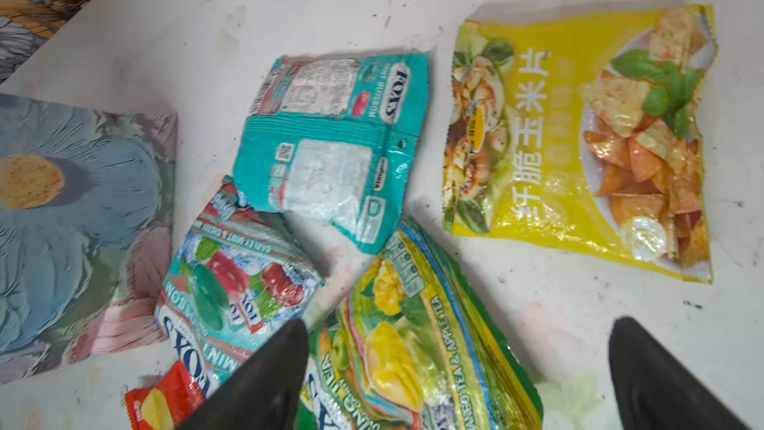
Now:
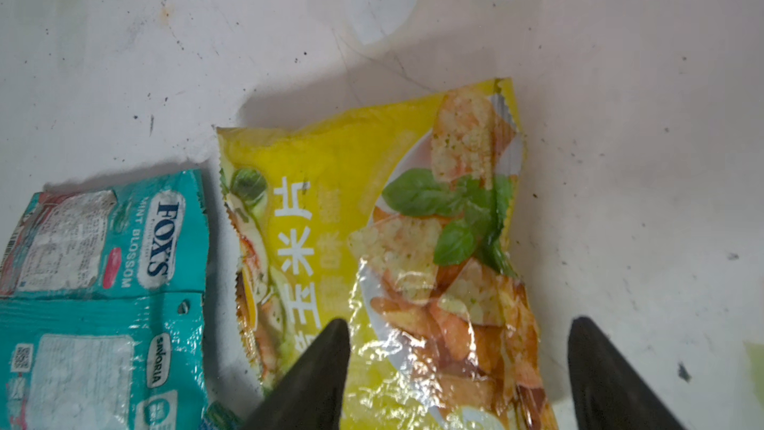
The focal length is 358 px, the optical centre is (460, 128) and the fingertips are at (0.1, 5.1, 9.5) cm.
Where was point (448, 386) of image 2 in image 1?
[627, 201]
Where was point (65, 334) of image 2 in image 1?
[322, 140]
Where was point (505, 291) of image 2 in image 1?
[677, 148]
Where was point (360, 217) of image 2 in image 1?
[590, 75]
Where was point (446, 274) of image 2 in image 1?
[645, 121]
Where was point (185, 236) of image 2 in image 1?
[409, 97]
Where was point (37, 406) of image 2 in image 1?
[295, 183]
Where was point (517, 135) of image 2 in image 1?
[709, 42]
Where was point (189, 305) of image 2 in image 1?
[406, 143]
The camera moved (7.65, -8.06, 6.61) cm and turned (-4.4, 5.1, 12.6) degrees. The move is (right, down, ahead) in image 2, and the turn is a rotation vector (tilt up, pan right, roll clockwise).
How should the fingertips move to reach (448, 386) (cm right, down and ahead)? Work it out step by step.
Same point in image 1: (627, 201)
Lens distortion: small
Without the rotation = (627, 201) rotated by (4.4, -5.1, -12.6) degrees = (597, 138)
Disparity in y = 138 - 386 = -248 px
Pixels from centre = 138 - 128 = 10 px
Depth = (focal length × move down - pixels from centre × move ahead) / disparity = (358 × (-8.06) - 10 × 6.61) / (-248) = (-2885.48 - 66.1) / (-248) = -2951.58 / (-248) = 11.9 cm
Right of the camera ≈ -0.4 cm
Down from the camera ≈ 8.0 cm
From the fingertips = (right, down, depth) - fingertips = (-0.4, 8.0, 11.9) - (0.1, 5.1, 9.5) = (-0.5, 2.9, 2.4) cm
If I closed now, would that point be between the fingertips? no
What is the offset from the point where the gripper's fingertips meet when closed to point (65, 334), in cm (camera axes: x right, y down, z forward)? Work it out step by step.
Same point in image 1: (322, 140)
Lens distortion: small
Without the rotation = (322, 140) rotated by (4.4, -5.1, -12.6) degrees = (288, 147)
Disparity in x = 288 - 65 = 223 px
Pixels from centre = 288 - 460 = -172 px
Depth = (focal length × move right - pixels from centre × move ahead) / disparity = (358 × 7.65 - (-172) × 6.61) / 223 = (2738.7 - (-1136.92)) / 223 = 3875.62 / 223 = 17.4 cm
Right of the camera ≈ -19.2 cm
Down from the camera ≈ 9.3 cm
From the fingertips = (right, down, depth) - fingertips = (-19.2, 9.3, 17.4) - (0.1, 5.1, 9.5) = (-19.3, 4.2, 7.9) cm
If I closed now, would that point be between the fingertips? no
